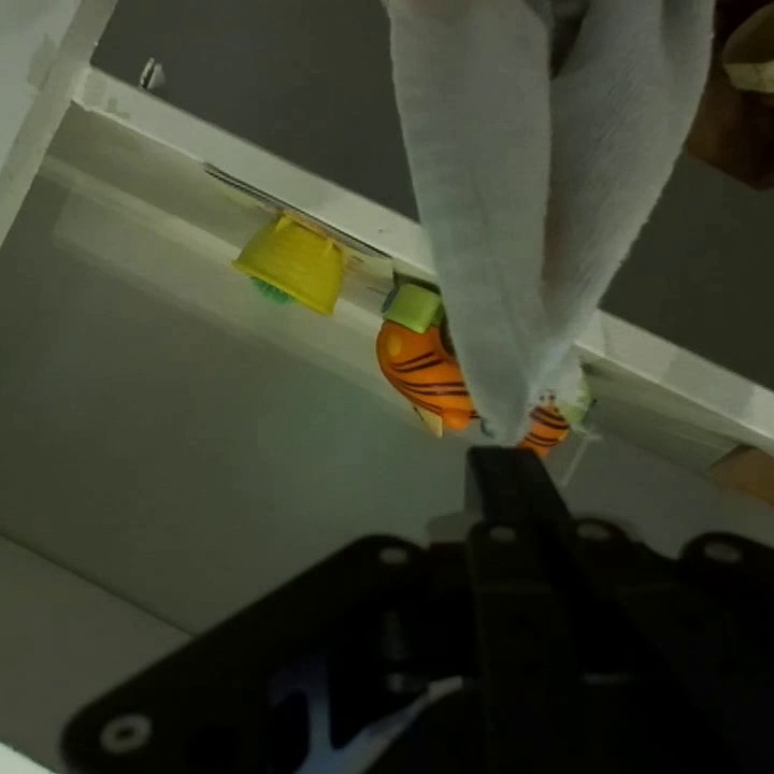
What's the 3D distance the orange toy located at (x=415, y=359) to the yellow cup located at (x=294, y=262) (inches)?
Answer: Roughly 3.0 inches
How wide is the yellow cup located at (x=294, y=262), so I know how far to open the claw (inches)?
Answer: Roughly 1.3 inches
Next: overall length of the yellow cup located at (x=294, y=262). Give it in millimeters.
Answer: Roughly 50 millimeters
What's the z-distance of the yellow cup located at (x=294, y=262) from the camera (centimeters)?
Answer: Roughly 39.0 centimeters
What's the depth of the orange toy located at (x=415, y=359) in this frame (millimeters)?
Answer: Roughly 391 millimeters
